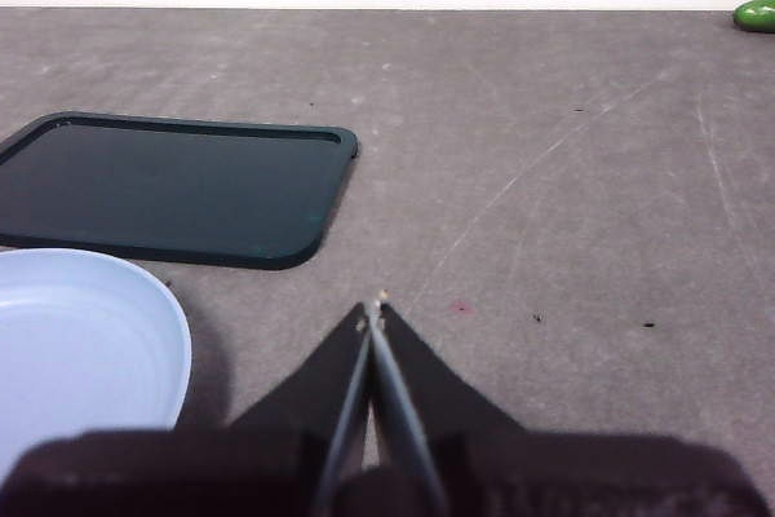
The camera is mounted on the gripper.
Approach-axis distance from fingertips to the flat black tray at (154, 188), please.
approx. 27 cm

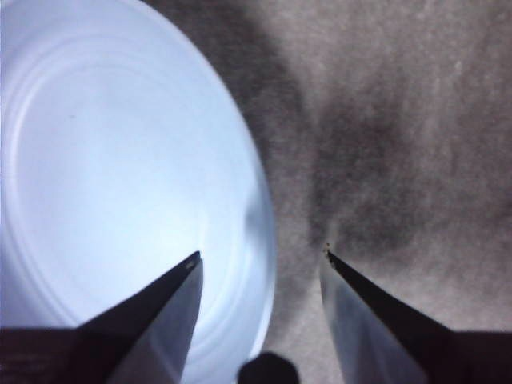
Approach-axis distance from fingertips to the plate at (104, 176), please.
approx. 5 cm

